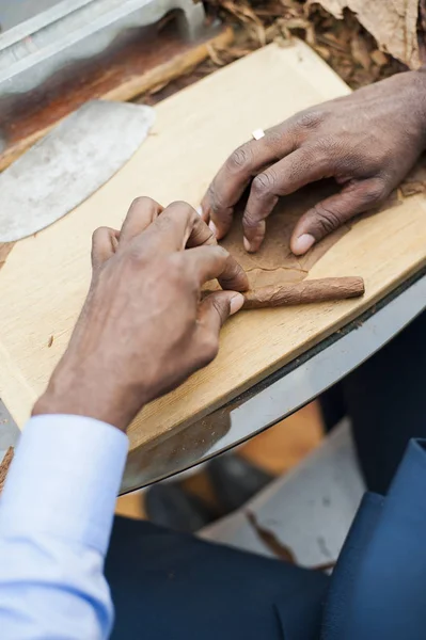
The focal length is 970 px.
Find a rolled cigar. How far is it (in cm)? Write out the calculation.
Position in the image: (304, 292)
Endpoints: (245, 300), (363, 285)
Size in the image = sqrt((363 - 245)^2 + (300 - 285)^2) = 119 px
Physical size: about 7.6 cm
Distance = focal length * physical size / size in the image = 970 * 7.6 / 119 = 61.9 cm
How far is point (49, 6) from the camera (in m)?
0.679
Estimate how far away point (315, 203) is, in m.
0.652
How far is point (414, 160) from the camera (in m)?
0.651
